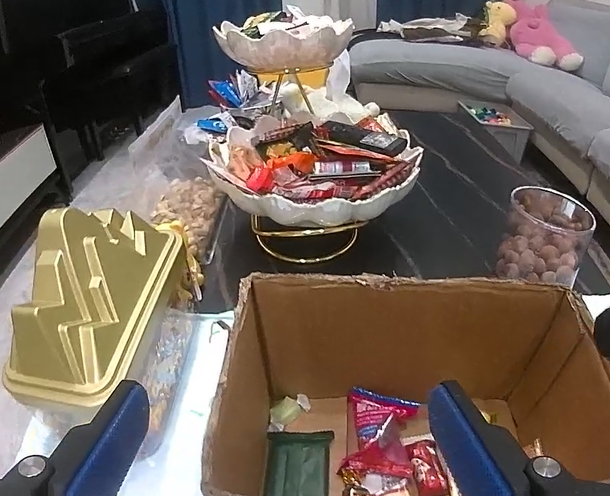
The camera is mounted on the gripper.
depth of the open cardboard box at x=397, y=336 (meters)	0.280
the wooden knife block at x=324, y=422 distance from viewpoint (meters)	Wooden knife block not visible.
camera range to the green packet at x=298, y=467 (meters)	0.274
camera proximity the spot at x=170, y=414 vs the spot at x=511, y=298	spot at x=511, y=298
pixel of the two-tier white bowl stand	x=315, y=211
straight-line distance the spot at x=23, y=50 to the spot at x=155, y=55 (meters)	0.869
